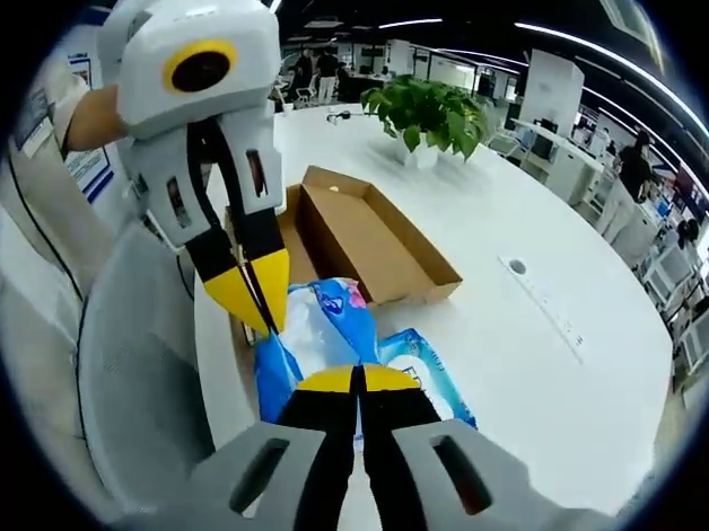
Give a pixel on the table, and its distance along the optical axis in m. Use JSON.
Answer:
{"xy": [550, 366], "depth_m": 0.262}

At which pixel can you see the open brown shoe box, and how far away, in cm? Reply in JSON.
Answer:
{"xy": [379, 245], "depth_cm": 37.5}

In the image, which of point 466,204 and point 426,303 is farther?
point 466,204

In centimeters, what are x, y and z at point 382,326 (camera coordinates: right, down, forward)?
(3.9, 8.7, 33.1)

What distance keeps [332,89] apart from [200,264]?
5.811m

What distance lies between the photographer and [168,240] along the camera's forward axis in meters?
0.090

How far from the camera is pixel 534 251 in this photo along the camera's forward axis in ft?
1.440

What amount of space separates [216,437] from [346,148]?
88.7 centimetres

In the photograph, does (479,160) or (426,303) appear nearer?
(426,303)

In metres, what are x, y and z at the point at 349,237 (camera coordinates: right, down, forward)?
(-0.007, -0.041, 0.342)

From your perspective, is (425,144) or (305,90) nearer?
(425,144)

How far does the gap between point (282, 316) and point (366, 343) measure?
0.057 m

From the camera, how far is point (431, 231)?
18.65 inches

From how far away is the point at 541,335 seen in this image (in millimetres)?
303

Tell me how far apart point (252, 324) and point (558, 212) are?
89.6cm

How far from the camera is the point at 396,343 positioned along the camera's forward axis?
272 millimetres

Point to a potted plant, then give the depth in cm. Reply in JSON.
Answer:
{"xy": [430, 107], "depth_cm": 49.5}

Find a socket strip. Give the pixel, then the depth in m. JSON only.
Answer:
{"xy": [543, 304], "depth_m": 0.343}

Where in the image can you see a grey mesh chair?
[137, 366]

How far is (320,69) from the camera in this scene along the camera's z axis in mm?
4090

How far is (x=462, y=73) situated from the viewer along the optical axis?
153.56 inches

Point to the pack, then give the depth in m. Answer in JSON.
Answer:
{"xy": [334, 316], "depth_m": 0.155}

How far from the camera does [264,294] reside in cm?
11.9
